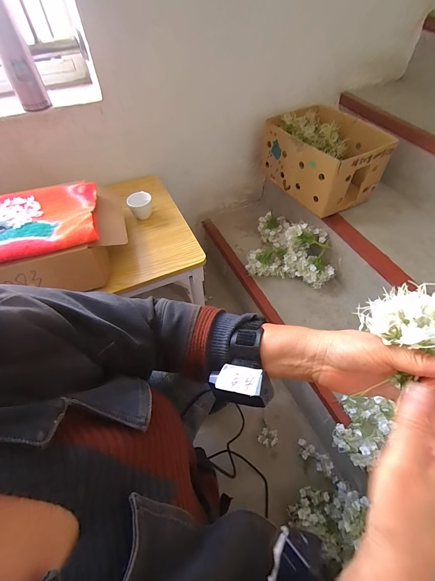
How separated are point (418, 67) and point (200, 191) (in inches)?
32.76

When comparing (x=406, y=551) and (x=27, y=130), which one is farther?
(x=27, y=130)

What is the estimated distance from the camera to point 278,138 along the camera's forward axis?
824 millimetres

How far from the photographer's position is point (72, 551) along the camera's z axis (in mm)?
170

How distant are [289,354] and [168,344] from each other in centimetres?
13.8

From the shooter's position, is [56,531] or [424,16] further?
[424,16]

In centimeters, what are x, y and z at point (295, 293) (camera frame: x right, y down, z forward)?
(24.9, 1.0, 90.2)

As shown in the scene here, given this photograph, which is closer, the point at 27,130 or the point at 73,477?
the point at 73,477

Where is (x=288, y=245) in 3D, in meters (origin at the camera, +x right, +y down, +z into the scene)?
(0.220, -0.140, 0.870)

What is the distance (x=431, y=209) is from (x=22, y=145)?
108.9 cm

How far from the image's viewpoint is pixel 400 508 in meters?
0.191

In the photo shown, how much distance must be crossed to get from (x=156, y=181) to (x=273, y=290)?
1.595 ft

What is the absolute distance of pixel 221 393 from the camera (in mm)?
309

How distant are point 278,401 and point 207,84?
0.951 metres

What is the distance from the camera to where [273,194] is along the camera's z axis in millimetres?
1103

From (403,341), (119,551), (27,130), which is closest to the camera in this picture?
(119,551)

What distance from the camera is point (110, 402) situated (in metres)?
0.237

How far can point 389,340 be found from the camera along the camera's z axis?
255 mm

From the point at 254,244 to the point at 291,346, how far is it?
2.460ft

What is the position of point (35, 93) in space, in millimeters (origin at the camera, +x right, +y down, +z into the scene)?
(-389, -420, 604)

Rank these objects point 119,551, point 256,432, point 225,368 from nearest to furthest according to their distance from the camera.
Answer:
point 119,551 < point 225,368 < point 256,432

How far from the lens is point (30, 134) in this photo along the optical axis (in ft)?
2.162

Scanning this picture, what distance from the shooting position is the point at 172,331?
1.127ft
